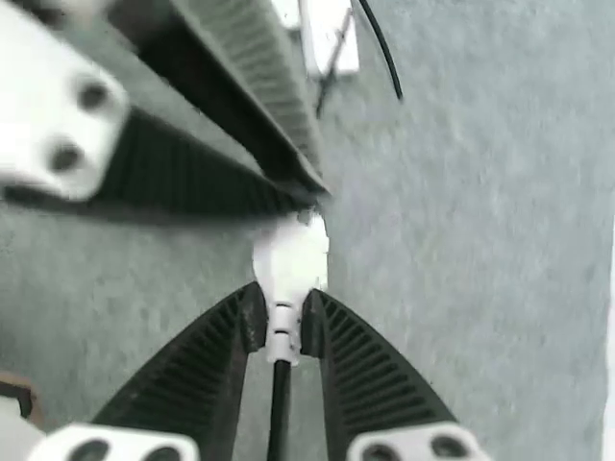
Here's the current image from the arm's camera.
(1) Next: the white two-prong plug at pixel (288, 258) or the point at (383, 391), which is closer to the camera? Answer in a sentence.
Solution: In the depth comparison of the white two-prong plug at pixel (288, 258) and the point at (383, 391), the closer one is the point at (383, 391).
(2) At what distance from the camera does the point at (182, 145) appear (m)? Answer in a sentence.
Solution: Measured from the camera, the point at (182, 145) is 0.094 m away.
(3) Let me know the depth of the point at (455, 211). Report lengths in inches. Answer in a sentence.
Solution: The point at (455, 211) appears at a camera distance of 14.1 in.
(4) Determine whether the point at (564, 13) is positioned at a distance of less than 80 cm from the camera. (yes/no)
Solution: yes
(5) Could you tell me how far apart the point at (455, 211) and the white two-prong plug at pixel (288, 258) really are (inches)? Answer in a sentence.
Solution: The real-world distance between the point at (455, 211) and the white two-prong plug at pixel (288, 258) is approximately 10.3 in.
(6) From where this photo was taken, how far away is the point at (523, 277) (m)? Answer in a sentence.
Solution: The distance between the lens and the point at (523, 277) is 0.393 m.
